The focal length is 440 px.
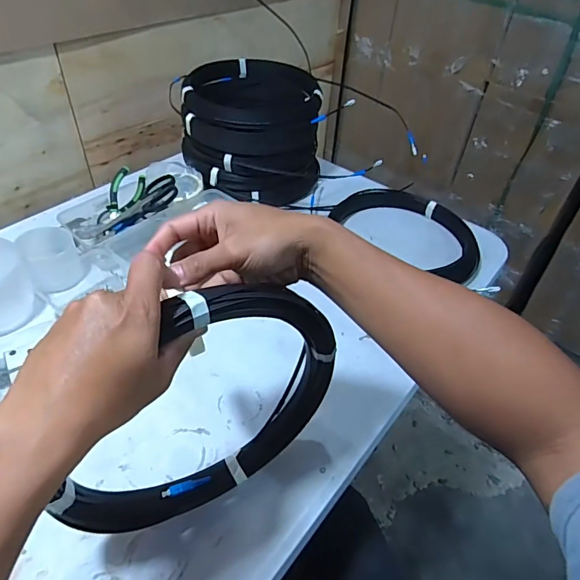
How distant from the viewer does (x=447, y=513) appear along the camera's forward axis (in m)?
1.175

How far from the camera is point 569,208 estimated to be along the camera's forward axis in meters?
1.259

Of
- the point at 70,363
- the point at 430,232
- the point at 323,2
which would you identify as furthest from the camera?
the point at 323,2

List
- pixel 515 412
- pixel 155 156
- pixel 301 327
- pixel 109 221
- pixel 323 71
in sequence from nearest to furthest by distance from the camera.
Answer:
pixel 515 412, pixel 301 327, pixel 109 221, pixel 155 156, pixel 323 71

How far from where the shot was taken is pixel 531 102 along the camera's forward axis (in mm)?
1193

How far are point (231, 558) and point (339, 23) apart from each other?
1551mm

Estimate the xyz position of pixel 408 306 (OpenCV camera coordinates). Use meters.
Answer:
(0.089, 0.013, 0.327)

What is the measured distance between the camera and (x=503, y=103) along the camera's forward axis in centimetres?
124.3

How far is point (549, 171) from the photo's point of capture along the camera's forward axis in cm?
124.3

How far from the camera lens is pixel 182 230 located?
1.196 ft

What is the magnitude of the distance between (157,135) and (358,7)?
78.6 centimetres

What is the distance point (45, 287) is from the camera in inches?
26.79

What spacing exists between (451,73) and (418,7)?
0.693ft

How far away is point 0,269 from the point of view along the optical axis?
2.090 feet

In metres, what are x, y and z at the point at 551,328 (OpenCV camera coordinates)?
(0.884, 0.130, 1.481)

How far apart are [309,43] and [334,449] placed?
4.335 feet

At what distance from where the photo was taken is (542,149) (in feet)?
4.026

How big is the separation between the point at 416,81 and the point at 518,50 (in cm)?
30.3

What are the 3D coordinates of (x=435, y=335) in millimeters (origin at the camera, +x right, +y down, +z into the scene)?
(106, 33, 317)

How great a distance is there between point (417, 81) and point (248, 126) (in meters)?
0.813

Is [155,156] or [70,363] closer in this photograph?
[70,363]

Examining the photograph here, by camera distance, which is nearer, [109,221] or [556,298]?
[109,221]

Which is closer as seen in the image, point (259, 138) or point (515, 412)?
point (515, 412)
